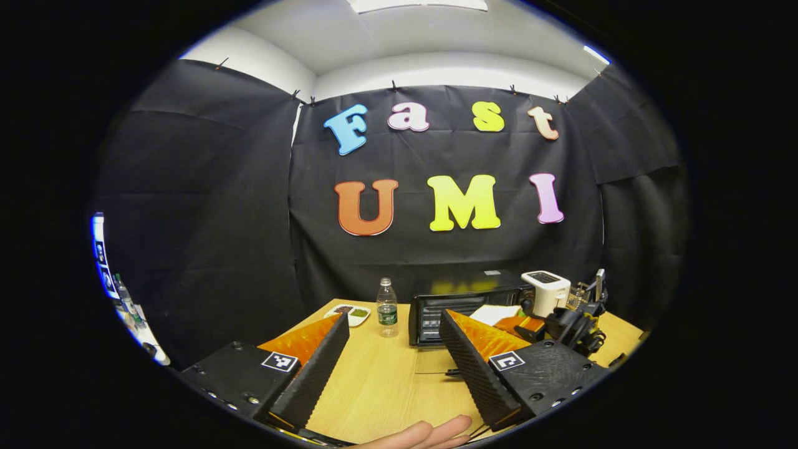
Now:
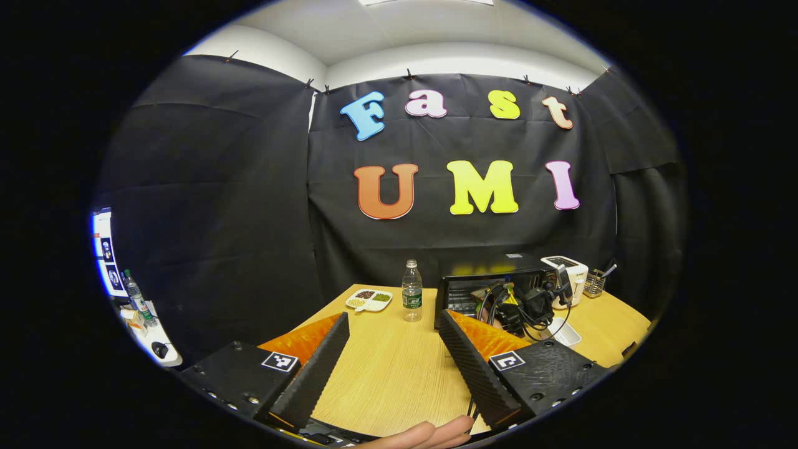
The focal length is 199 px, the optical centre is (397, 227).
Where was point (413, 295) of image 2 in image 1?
[387, 313]
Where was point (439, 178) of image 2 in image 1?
[419, 194]
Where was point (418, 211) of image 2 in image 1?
[397, 228]
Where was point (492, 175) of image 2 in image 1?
[473, 190]
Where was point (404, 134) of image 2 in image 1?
[385, 148]
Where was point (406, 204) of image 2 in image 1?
[385, 221]
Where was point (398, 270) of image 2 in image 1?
[375, 287]
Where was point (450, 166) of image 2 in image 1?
[431, 181]
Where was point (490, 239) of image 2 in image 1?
[471, 255]
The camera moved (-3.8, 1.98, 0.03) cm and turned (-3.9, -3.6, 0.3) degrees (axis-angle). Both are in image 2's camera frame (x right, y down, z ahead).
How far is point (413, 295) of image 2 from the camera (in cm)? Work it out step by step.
Same point in image 1: (387, 313)
Lens distortion: too large to triangulate
Depth ≈ 52.4 cm
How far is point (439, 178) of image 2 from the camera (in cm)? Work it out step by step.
Same point in image 1: (419, 194)
Lens distortion: too large to triangulate
Depth ≈ 88.4 cm
